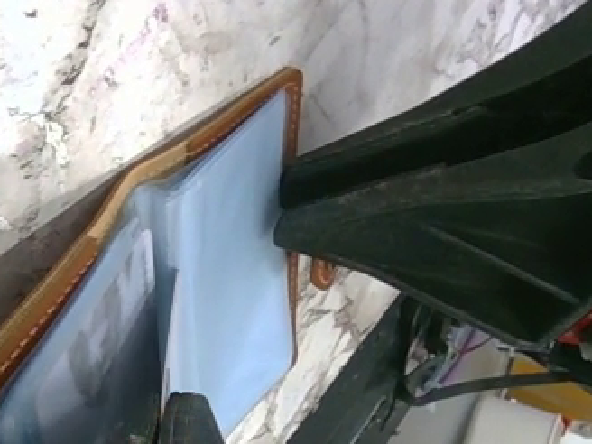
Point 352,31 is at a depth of 10.0 in.
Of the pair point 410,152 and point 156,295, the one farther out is point 410,152.
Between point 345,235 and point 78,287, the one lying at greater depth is point 345,235.
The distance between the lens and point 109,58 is 5.9 in.
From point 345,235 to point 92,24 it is 3.7 in.
